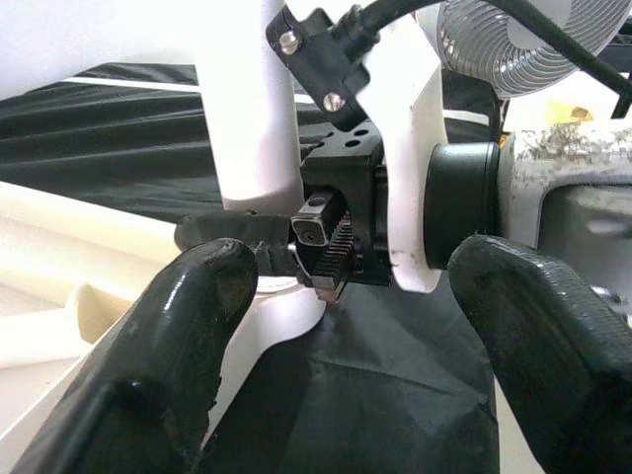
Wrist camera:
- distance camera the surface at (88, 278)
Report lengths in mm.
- 218 millimeters or so.
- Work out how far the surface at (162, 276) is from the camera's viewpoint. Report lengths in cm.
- Looks like 7.5 centimeters.
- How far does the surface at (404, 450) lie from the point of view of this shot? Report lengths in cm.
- The depth is 16.8 centimeters.
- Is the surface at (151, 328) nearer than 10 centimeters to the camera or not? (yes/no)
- Yes
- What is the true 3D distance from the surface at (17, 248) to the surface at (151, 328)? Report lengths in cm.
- ~24.4 centimeters
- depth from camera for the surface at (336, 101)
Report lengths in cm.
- 11.3 centimeters or so.
